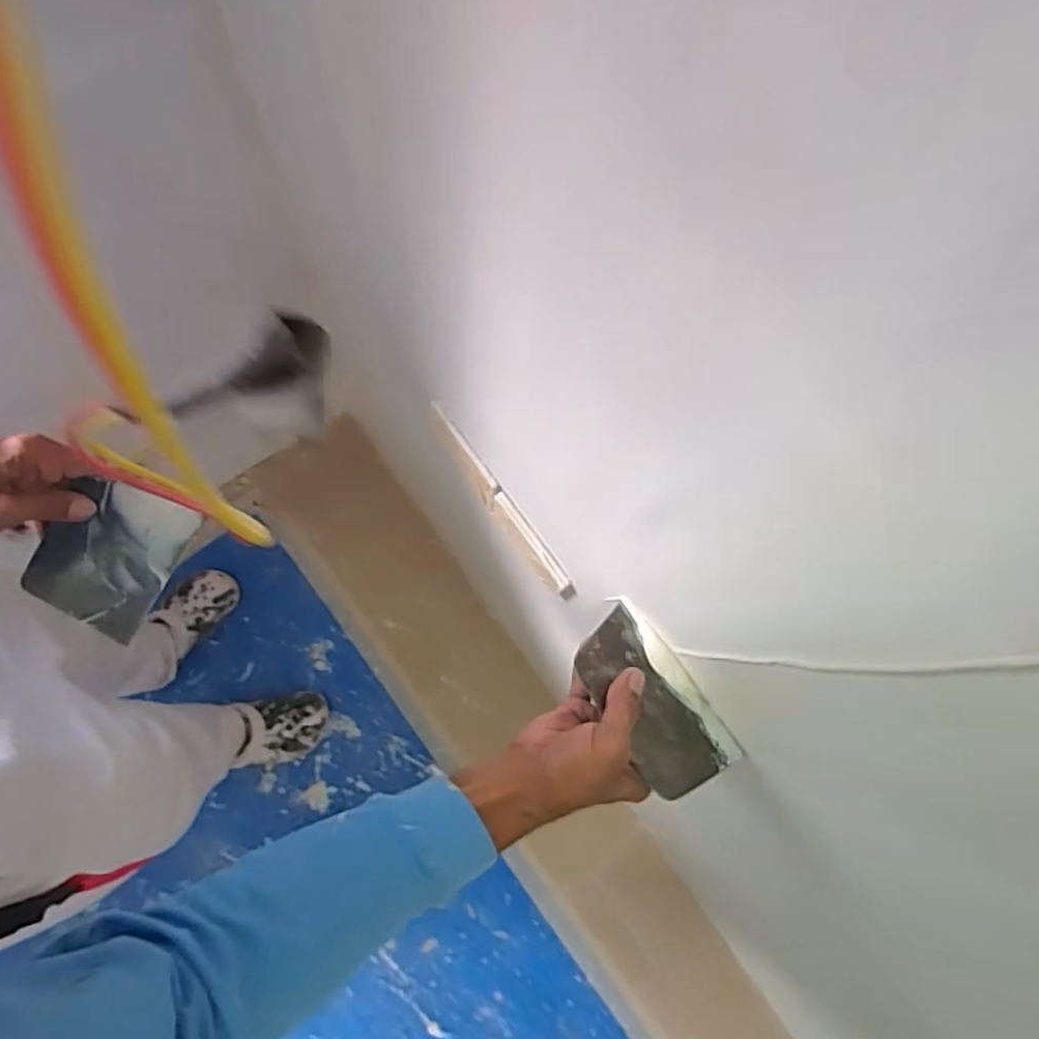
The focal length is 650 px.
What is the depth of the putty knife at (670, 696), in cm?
48.6
